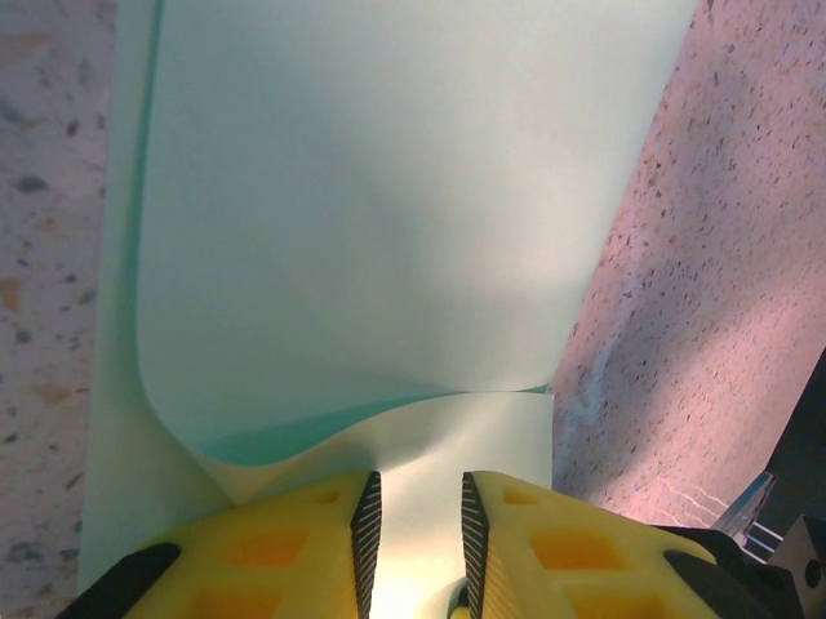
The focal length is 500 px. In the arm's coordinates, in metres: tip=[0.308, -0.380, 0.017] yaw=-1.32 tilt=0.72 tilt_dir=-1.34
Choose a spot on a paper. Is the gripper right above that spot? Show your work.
Paper: pixel (374, 194)
Spot straight below the gripper: (394, 470)
Offset right in the picture ~ -0.002 m
Offset up in the picture ~ 0.055 m
Picture right, in the arm's axes = (cos(yaw), sin(yaw)) = (cos(-1.32), sin(-1.32)) = (0.248, -0.969)
Picture up, in the arm's axes = (-sin(yaw), cos(yaw)) = (0.969, 0.248)
Move = offset right * picture right + offset up * picture up = -0.002 * (0.248, -0.969) + 0.055 * (0.969, 0.248) = (0.053, 0.016) m
Goal = tip + move = (0.308, -0.380) + (0.053, 0.016) = (0.361, -0.364) m
Length of the move = sqrt(0.053**2 + 0.016**2) = 0.055 m
Lined up (within 0.02 m)? 0.055 >= 0.02, so no
